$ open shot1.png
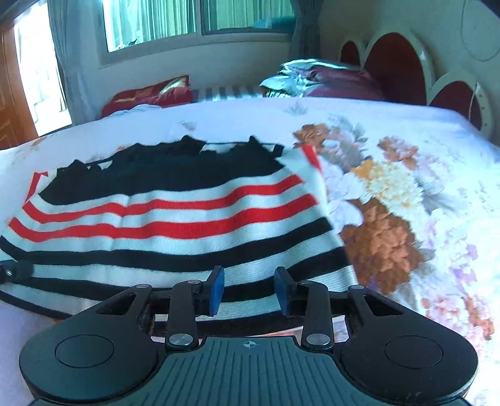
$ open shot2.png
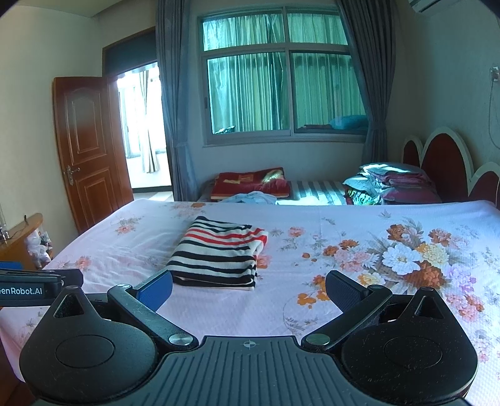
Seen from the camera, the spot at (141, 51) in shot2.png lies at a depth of 1.876 meters.
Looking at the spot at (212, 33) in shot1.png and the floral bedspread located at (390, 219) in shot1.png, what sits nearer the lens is the floral bedspread located at (390, 219) in shot1.png.
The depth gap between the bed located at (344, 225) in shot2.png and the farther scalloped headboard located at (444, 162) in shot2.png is 0.535 meters.
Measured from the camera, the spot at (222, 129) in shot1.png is 0.410 meters away.
